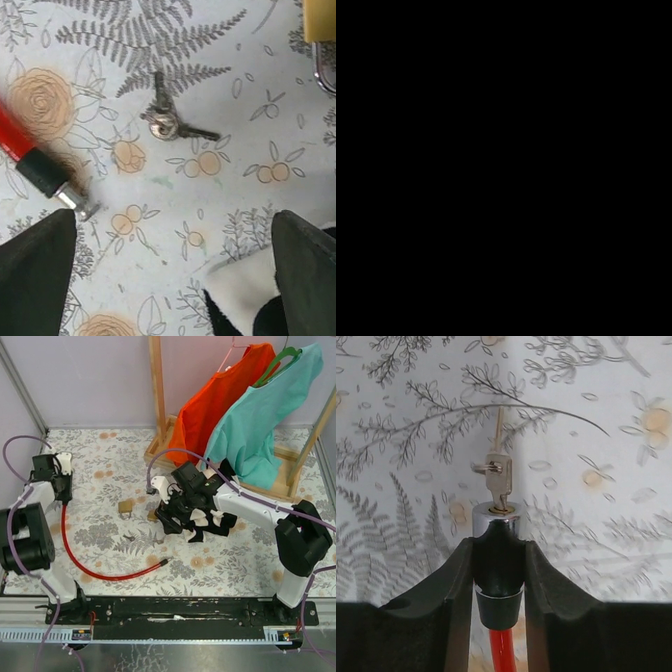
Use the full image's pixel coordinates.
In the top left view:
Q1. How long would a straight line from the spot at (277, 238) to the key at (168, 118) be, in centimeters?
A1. 10.8 cm

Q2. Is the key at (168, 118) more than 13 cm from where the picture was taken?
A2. yes

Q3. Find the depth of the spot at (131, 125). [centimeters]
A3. 24.1 cm

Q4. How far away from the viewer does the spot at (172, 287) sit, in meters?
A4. 0.255 m

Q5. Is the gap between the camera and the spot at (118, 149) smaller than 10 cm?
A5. no

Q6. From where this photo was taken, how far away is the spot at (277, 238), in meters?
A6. 0.142 m

